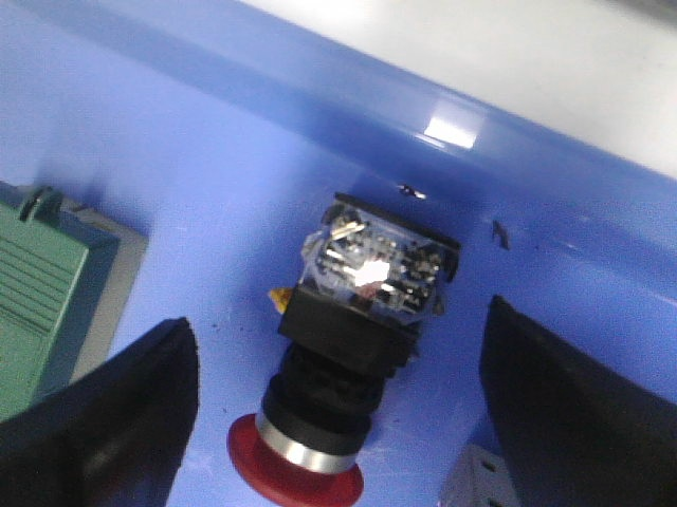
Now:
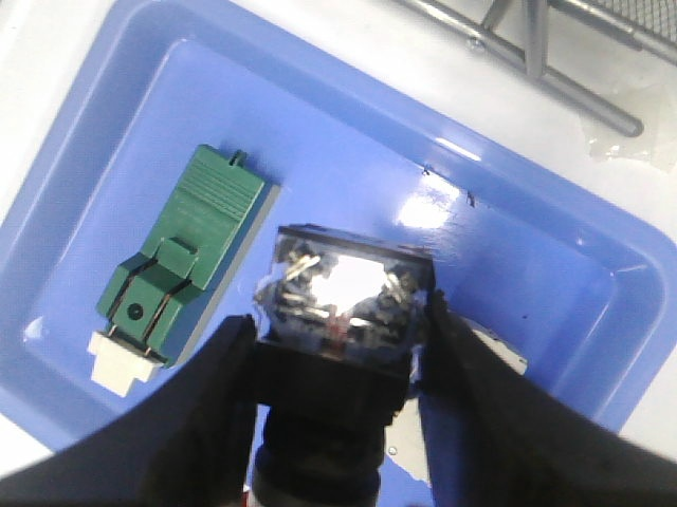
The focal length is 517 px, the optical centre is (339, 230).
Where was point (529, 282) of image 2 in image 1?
hidden
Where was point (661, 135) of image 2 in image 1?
out of view
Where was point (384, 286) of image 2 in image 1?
moved
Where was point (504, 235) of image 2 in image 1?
[571, 300]
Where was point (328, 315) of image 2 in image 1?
moved
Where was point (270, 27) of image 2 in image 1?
out of view
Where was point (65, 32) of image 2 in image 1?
out of view
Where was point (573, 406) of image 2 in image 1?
out of view
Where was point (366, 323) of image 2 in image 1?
moved
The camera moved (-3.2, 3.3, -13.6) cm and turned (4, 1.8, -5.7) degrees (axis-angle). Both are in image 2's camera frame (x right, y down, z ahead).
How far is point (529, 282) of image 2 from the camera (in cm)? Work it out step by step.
Match in image 1: hidden, so can't triangulate
Estimated depth ≈ 27.7 cm
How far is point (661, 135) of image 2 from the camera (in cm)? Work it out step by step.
Match in image 1: out of view, so can't triangulate
Estimated depth ≈ 27.3 cm
